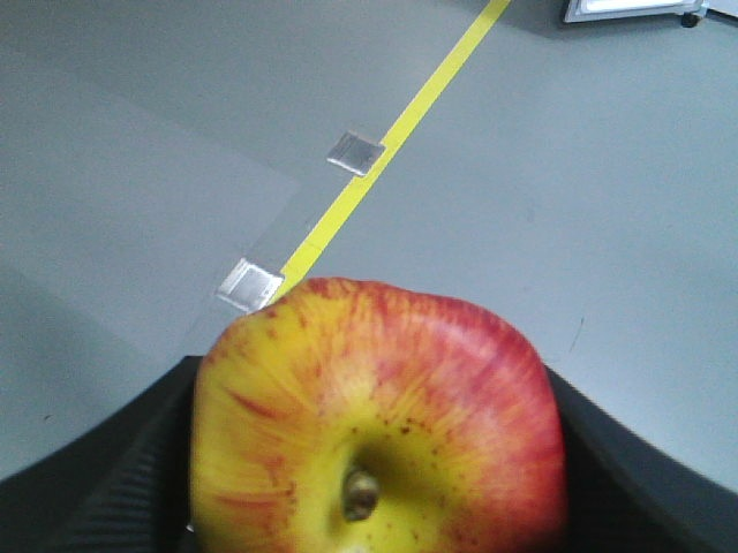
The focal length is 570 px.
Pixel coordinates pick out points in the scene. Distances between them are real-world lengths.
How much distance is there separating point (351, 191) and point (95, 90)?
83.3 cm

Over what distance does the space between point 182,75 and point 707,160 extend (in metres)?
1.427

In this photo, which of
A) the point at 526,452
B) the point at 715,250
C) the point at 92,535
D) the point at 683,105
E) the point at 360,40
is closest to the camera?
the point at 92,535

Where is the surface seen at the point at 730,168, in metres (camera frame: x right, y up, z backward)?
(0.885, 0.219, -1.409)

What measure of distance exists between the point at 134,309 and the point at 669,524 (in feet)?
4.349

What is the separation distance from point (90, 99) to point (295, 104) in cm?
58.6

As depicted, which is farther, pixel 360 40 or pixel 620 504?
pixel 360 40

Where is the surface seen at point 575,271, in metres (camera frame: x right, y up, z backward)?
(0.463, -0.031, -1.280)

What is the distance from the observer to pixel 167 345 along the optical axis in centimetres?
122.2

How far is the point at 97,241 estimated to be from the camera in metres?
1.366

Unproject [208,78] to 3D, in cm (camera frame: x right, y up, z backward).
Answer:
(-46.4, 51.6, -164.6)

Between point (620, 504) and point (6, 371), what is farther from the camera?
point (6, 371)

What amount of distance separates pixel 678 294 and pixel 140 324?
1.171 metres

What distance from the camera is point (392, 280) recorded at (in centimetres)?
128.5

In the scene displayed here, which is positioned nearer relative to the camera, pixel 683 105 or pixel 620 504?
pixel 620 504

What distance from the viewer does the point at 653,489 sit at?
78 millimetres

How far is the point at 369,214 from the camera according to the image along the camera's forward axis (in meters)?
1.382

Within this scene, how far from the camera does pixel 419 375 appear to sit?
0.095m

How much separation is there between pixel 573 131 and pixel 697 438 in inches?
31.03

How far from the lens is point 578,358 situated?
3.857 ft

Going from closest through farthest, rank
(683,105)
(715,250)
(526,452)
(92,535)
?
(92,535)
(526,452)
(715,250)
(683,105)

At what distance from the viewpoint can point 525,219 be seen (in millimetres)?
1357

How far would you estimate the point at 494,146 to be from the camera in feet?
4.844
